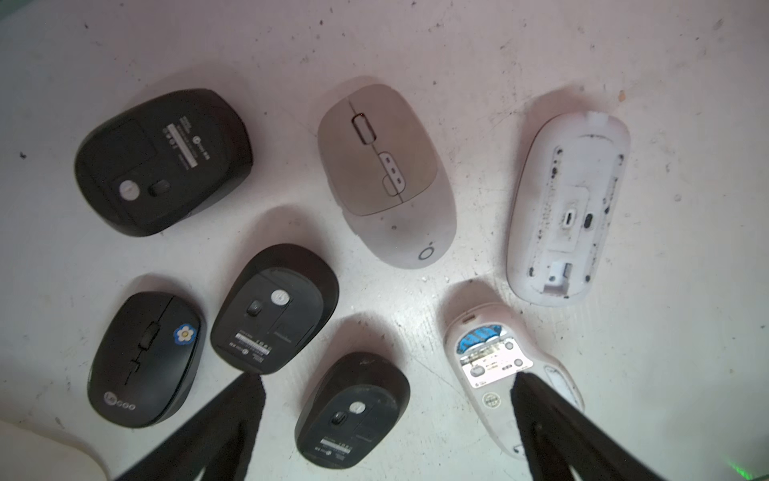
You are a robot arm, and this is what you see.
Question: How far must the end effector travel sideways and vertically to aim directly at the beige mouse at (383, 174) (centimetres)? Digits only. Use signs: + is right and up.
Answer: [-0.1, 4.8]

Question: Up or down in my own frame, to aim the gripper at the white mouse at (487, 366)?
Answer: down

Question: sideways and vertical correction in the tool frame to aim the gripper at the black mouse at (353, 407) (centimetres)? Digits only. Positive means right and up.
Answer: [-2.1, -8.5]

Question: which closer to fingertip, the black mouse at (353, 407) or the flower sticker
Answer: black mouse

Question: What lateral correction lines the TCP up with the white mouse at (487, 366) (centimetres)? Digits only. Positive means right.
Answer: 6.7

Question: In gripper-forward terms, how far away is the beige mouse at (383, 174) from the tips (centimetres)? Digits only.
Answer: 8.9

